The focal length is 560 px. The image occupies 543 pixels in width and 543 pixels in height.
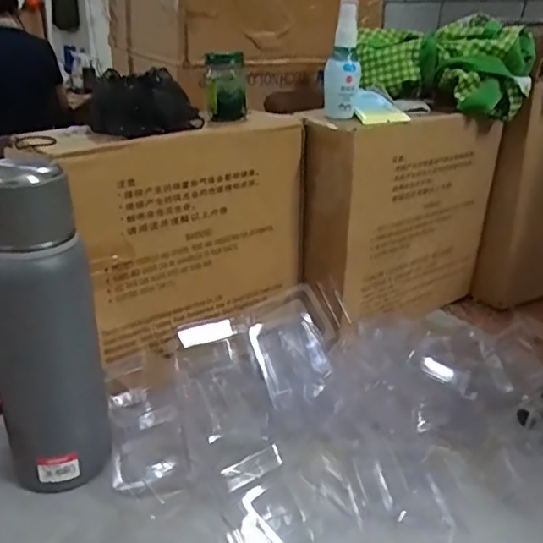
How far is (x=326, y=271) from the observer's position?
67.2cm

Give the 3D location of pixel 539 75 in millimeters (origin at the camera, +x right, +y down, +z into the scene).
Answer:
(334, -245, 703)

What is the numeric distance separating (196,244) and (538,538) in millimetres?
406

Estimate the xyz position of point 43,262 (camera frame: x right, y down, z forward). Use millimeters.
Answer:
(-167, -6, 412)

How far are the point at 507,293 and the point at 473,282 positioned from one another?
0.052 metres

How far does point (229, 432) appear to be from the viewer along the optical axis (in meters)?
0.548

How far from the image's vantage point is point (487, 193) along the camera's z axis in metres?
0.771

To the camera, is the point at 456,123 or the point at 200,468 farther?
the point at 456,123

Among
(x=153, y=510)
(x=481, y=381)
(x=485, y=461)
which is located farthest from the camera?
(x=481, y=381)

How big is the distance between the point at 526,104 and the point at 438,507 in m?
0.508

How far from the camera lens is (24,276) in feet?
1.382

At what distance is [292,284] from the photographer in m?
0.693

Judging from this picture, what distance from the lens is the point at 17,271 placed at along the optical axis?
415 millimetres

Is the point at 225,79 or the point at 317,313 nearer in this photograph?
the point at 225,79

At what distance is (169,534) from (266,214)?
341mm

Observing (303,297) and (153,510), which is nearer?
(153,510)

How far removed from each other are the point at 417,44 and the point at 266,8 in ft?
0.772

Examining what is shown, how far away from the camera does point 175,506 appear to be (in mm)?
474

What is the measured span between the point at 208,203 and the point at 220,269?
0.080m

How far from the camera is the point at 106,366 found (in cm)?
57.0

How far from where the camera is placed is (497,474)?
20.07 inches

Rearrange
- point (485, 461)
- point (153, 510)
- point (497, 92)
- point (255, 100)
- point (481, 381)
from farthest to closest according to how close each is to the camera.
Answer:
point (255, 100), point (497, 92), point (481, 381), point (485, 461), point (153, 510)

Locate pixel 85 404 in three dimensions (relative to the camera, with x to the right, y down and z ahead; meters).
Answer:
(-0.159, 0.114, 0.484)
